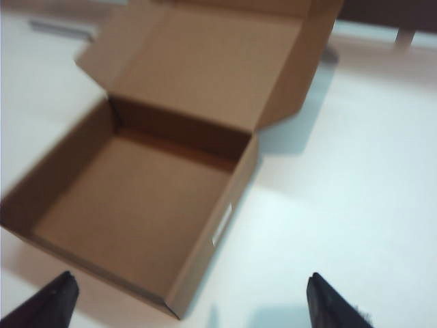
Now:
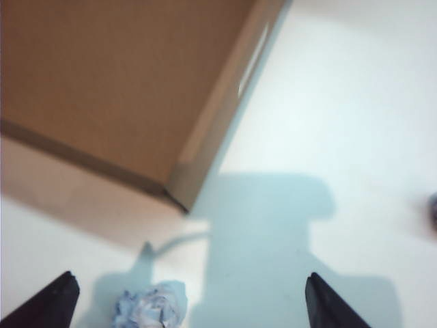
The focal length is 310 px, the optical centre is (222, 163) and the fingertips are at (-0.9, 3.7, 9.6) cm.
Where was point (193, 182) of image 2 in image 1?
[183, 298]
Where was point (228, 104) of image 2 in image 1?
[205, 251]
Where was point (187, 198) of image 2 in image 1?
[179, 308]
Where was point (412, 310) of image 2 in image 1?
out of view
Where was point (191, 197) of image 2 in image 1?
[182, 309]
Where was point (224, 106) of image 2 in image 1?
[201, 253]
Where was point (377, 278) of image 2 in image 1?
out of view
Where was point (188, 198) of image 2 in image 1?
[180, 308]
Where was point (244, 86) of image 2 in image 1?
[218, 238]
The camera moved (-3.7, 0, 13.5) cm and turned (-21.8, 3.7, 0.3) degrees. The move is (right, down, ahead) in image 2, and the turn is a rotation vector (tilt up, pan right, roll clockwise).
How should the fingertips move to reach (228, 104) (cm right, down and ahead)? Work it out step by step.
Match in image 1: (205, 251)
Lens distortion: small
With the camera's turn undone = (205, 251) rotated by (21.8, -3.7, -0.3) degrees = (186, 131)
Shift in x = 186 - 228 = -42 px
Pixels from centre = 186 - 222 = -36 px
Depth = (focal length * move right - pixels from centre * move ahead) / shift = (310 * (-3.7) - (-36) * 13.5) / (-42) = (-1147 - (-486)) / (-42) = -661 / (-42) = 15.7 cm
Right of the camera = (x - centre x) * depth / focal length = (228 - 222) * 15.7 / 310 = 0.3 cm
Down from the camera = (y - centre y) * depth / focal length = (104 - 163) * 15.7 / 310 = -3.0 cm
Offset = (right, down, depth) - fingertips = (0.3, -3.0, 15.7) - (-0.9, 3.7, 9.6) = (1.2, -6.7, 6.1) cm
Between the fingers? no
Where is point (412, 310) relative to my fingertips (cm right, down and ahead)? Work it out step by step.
Match in image 1: out of view, so can't triangulate
Depth by eye: about 15.9 cm
Right of the camera = (x - centre x) * depth / focal length = (412 - 222) * 15.9 / 310 = 9.7 cm
Down from the camera = (y - centre y) * depth / focal length = (310 - 163) * 15.9 / 310 = 7.5 cm
Offset = (right, down, depth) - fingertips = (9.7, 7.5, 15.9) - (-0.9, 3.7, 9.6) = (10.6, 3.8, 6.3) cm
Between the fingers? no
